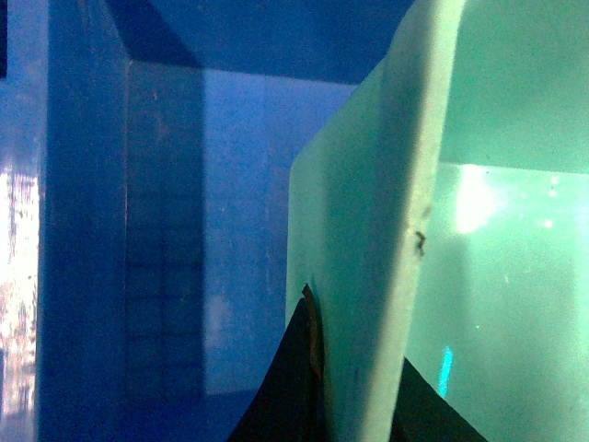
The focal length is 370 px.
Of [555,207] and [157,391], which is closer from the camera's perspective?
[555,207]

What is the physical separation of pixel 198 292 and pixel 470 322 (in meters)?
0.219

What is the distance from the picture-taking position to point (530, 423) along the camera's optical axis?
17.5 cm

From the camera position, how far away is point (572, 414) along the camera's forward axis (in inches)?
6.88

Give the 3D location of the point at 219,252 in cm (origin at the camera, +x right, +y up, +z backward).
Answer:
(-7.3, -1.9, -32.1)

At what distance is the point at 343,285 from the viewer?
80 mm

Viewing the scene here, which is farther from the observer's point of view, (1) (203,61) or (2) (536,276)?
(1) (203,61)

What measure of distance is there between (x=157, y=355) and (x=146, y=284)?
59 millimetres

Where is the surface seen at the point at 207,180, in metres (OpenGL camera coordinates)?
(-0.083, 0.043, -0.319)

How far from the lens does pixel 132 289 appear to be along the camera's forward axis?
303 millimetres

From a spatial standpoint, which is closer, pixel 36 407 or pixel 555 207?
pixel 36 407

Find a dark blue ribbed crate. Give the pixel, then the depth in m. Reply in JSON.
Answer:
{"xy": [167, 231], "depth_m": 0.312}

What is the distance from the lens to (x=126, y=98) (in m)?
0.303

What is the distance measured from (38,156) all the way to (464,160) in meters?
0.172

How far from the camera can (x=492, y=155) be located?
0.159m

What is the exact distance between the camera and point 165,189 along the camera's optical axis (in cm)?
31.4

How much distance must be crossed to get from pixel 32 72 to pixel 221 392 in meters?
0.276

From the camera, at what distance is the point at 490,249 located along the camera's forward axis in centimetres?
17.6
